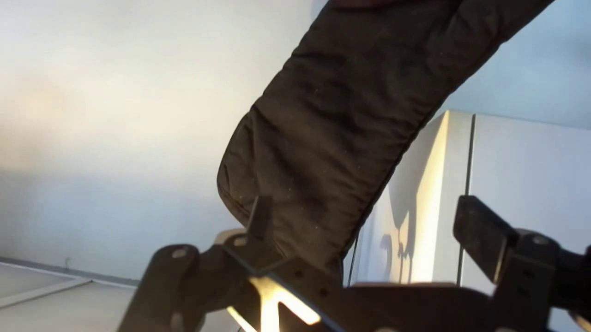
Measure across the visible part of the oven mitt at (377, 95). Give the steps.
Physical size ≈ 12.3 cm
Edges: (302, 38), (421, 129)
Size in pixels = √((421 − 302)² + (129 − 38)²) = 150 px
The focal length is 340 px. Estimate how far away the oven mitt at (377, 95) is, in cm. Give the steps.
Depth = focal length × physical size / size in pixels = 340 × 12.3 / 150 = 27.9 cm
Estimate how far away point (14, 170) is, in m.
0.602
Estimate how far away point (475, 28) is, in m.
0.224
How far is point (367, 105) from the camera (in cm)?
26.1
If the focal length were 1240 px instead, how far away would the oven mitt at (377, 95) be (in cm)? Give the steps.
Depth = focal length × physical size / size in pixels = 1240 × 12.3 / 150 = 101.7 cm
